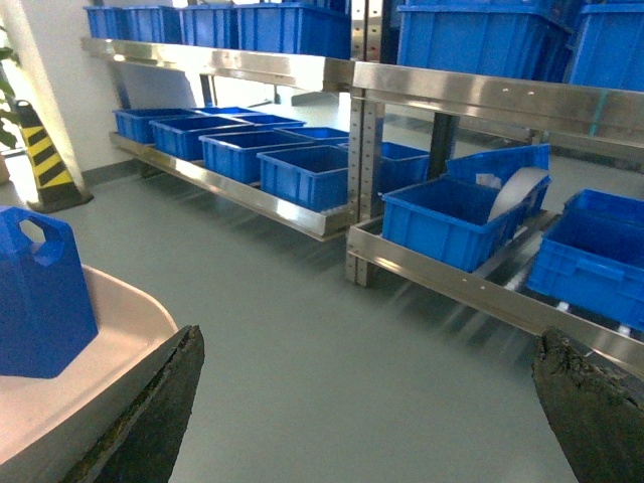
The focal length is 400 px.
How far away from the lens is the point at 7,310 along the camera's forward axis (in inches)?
8.12

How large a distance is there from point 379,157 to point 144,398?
4.642 feet

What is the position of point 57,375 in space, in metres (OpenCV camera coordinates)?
(-0.155, 0.072, 0.228)

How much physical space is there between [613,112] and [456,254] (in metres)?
0.538

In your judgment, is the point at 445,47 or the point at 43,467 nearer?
the point at 43,467

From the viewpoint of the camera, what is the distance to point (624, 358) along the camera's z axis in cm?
98.3

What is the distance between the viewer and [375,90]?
1151 millimetres

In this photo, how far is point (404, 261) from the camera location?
1.323 metres

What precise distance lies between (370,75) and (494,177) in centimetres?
72.0

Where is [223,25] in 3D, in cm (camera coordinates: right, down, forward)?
(-39.1, -83.4, 147.0)

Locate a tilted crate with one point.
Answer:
(469, 205)

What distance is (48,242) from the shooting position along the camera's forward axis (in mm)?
233

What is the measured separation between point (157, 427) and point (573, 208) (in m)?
1.624

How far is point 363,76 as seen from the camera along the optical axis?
1151 millimetres

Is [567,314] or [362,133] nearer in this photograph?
[567,314]

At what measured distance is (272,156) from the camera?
5.659 ft

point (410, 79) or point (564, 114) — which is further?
point (410, 79)

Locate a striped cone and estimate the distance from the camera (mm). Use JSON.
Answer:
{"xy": [40, 151], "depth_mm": 2199}

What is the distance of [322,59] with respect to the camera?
1210 mm
